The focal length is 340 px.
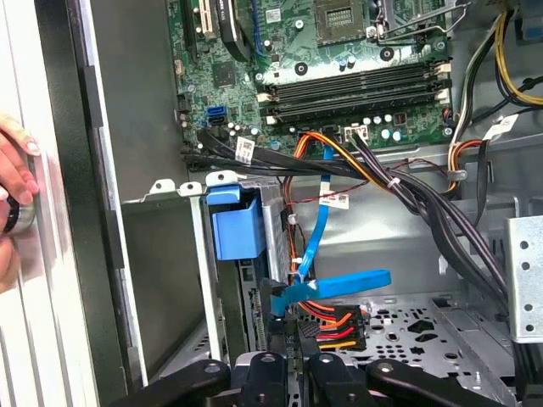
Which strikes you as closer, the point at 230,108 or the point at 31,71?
the point at 230,108

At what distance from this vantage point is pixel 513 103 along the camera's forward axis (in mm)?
254

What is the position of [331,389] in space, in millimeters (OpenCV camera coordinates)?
(17, 50, 92)

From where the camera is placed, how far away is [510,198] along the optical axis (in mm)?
212

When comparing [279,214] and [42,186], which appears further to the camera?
[42,186]

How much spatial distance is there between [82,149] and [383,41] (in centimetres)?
25.3

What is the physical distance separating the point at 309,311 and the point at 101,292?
5.16 inches

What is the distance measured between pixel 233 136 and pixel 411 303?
23.2 centimetres

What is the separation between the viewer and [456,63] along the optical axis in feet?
0.947

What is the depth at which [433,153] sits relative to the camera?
11.68 inches

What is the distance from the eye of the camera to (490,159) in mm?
228

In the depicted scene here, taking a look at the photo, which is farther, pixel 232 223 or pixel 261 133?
pixel 261 133

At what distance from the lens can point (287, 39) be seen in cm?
30.4

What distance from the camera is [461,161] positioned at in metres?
0.268

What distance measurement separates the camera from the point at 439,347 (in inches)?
9.46

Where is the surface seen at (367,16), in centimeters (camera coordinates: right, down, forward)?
(8.6, -16.6, 29.0)

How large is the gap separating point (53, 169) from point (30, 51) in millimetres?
131
